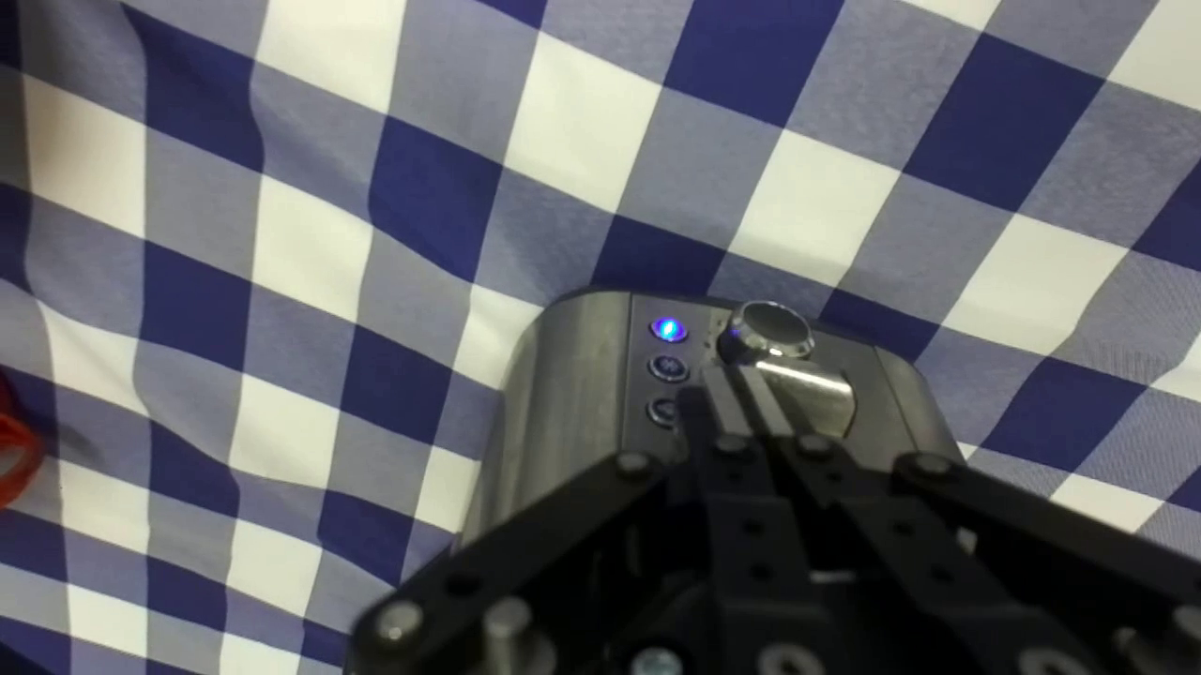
Give me the width of the knob, please. Measure in metres.
Answer:
Roughly 0.026 meters.
